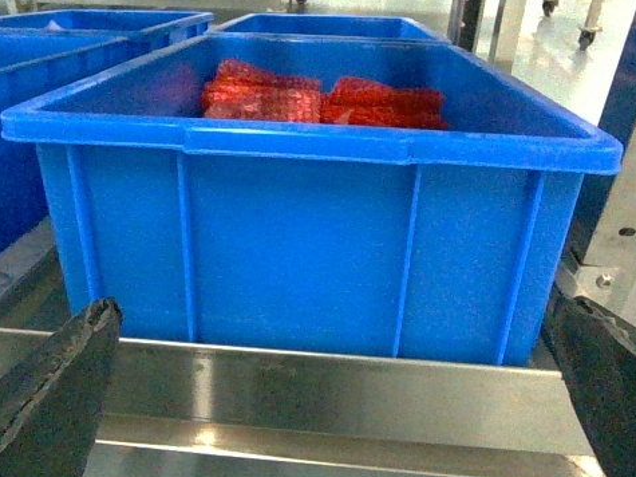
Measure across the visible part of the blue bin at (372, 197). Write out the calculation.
Actual size ≈ 31.6 cm
Endpoints: (43, 174), (572, 211)
Apparent size = sqrt((572 - 43)^2 + (211 - 174)^2) = 530 px
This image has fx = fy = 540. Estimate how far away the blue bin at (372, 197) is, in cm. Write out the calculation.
Distance = focal length * actual size / apparent size = 540 * 31.6 / 530 = 32.2 cm
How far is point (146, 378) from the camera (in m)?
0.369
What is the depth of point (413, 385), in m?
0.350
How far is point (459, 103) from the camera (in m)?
0.622
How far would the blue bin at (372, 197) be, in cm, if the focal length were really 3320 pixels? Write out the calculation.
Distance = focal length * actual size / apparent size = 3320 * 31.6 / 530 = 197.9 cm
